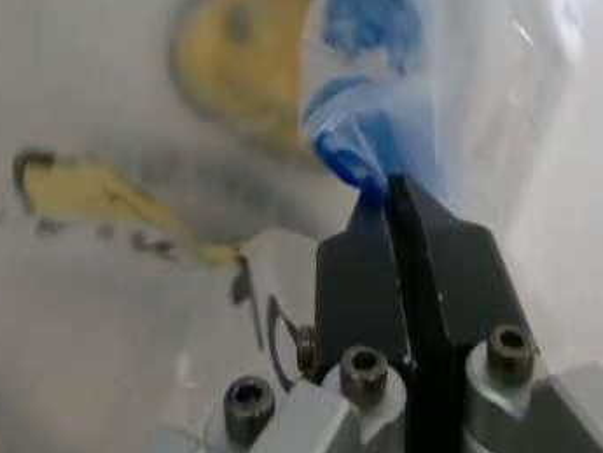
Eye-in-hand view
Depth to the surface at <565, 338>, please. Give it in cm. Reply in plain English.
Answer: The depth is 32.9 cm.
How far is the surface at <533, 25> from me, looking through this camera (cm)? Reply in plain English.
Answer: Maybe 29.5 cm.
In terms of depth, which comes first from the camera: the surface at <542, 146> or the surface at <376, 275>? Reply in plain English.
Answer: The surface at <376, 275> is in front.
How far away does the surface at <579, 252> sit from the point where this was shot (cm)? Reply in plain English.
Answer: About 31.3 cm from the camera.
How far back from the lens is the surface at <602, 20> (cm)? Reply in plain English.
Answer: About 28.1 cm.
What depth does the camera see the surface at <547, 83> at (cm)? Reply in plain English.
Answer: Its depth is about 29.9 cm.
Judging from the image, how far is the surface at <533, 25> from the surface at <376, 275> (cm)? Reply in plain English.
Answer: About 23.4 cm apart.
